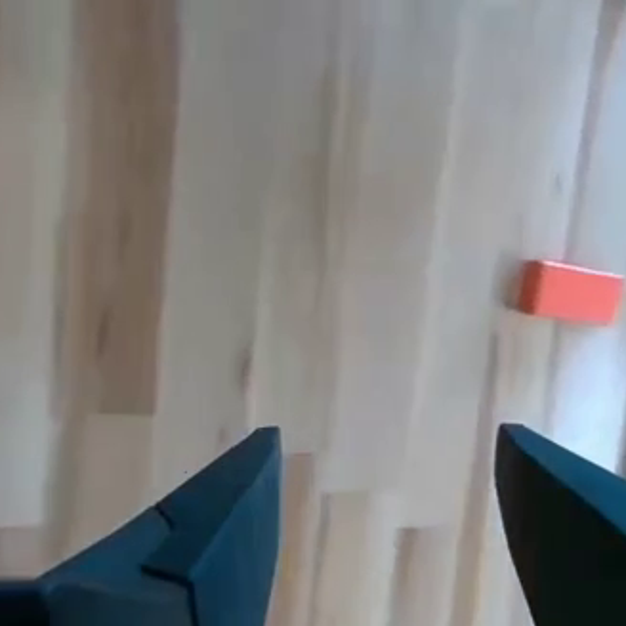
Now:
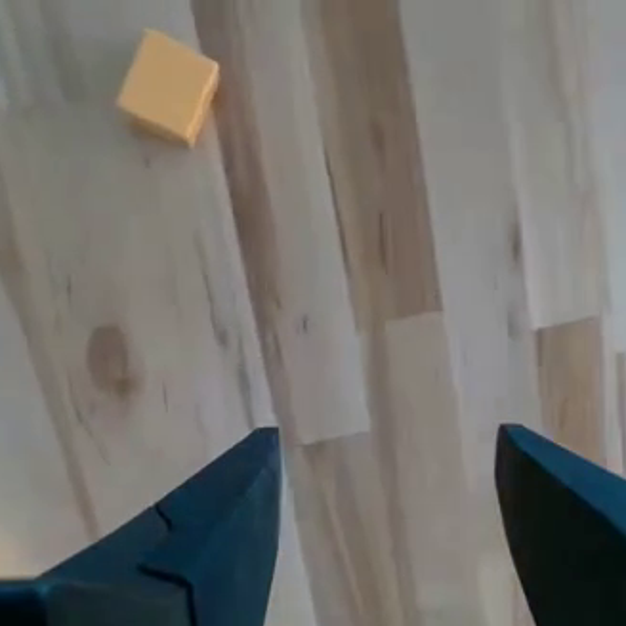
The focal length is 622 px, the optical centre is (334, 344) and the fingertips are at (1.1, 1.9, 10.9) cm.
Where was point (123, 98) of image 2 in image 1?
out of view
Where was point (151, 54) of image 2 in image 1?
out of view
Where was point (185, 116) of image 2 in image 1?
out of view
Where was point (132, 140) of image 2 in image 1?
out of view
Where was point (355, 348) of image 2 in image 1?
[45, 435]
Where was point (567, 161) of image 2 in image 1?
[314, 304]
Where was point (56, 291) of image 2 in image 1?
out of view
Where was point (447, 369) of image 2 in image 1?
[145, 476]
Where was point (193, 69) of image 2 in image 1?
out of view
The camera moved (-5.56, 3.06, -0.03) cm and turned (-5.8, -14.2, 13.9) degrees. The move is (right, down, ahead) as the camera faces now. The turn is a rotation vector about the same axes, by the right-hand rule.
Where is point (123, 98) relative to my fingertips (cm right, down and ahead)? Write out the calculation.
Match in image 1: out of view, so can't triangulate
Depth by eye: about 22.6 cm
Right of the camera = (x - centre x) * depth / focal length = (123 - 334) * 22.6 / 622 = -7.7 cm
Down from the camera = (y - centre y) * depth / focal length = (98 - 344) * 22.6 / 622 = -8.9 cm
Offset = (right, down, depth) - fingertips = (-7.7, -8.9, 22.6) - (1.1, 1.9, 10.9) = (-8.8, -10.8, 11.7) cm
Would closing now pinch that exact spot? no
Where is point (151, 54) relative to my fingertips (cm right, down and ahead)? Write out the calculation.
Match in image 1: out of view, so can't triangulate
Depth by eye: about 22.5 cm
Right of the camera = (x - centre x) * depth / focal length = (151 - 334) * 22.5 / 622 = -6.6 cm
Down from the camera = (y - centre y) * depth / focal length = (54 - 344) * 22.5 / 622 = -10.5 cm
Offset = (right, down, depth) - fingertips = (-6.6, -10.5, 22.5) - (1.1, 1.9, 10.9) = (-7.7, -12.4, 11.6) cm
Would closing now pinch that exact spot? no
